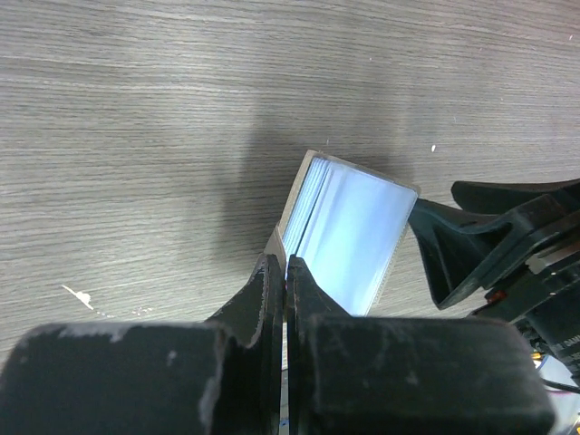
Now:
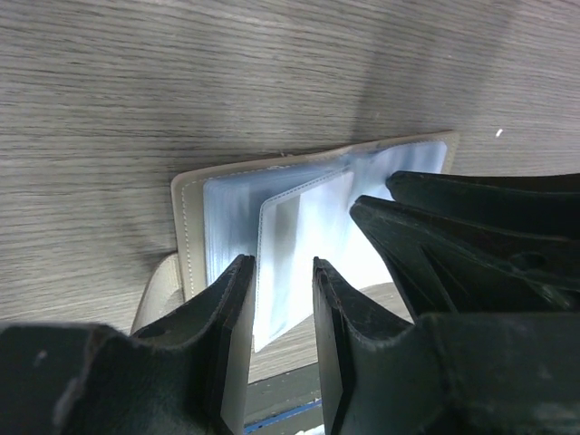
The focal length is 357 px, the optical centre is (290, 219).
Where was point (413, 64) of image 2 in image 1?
[345, 105]
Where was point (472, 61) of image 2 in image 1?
[390, 99]
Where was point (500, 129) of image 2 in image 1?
[433, 145]
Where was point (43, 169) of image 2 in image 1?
[119, 185]
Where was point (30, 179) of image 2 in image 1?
[112, 192]
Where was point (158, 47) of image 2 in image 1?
[181, 111]
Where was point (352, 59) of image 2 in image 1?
[301, 106]
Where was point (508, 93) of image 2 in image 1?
[430, 118]
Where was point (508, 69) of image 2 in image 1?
[423, 102]
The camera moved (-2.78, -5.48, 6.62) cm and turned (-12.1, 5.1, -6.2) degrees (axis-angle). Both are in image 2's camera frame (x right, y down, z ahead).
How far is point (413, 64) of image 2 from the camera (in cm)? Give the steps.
In image 1: (345, 105)
Lens distortion: small
Without the rotation = (345, 105) rotated by (12.1, -5.1, 6.2) degrees = (334, 22)
Disparity in x = 334 - 413 = -79 px
Pixels from centre = 334 - 290 = 44 px
Depth = (focal length * move right - pixels from centre * move ahead) / disparity = (357 * (-2.78) - 44 * 6.62) / (-79) = (-992.46 - 291.28) / (-79) = -1283.74 / (-79) = 16.2 cm
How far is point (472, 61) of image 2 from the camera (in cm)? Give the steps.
In image 1: (390, 99)
Lens distortion: small
Without the rotation = (390, 99) rotated by (12.1, -5.1, 6.2) degrees = (382, 23)
Disparity in x = 382 - 472 = -90 px
Pixels from centre = 382 - 290 = 92 px
Depth = (focal length * move right - pixels from centre * move ahead) / disparity = (357 * (-2.78) - 92 * 6.62) / (-90) = (-992.46 - 609.04) / (-90) = -1601.5 / (-90) = 17.8 cm
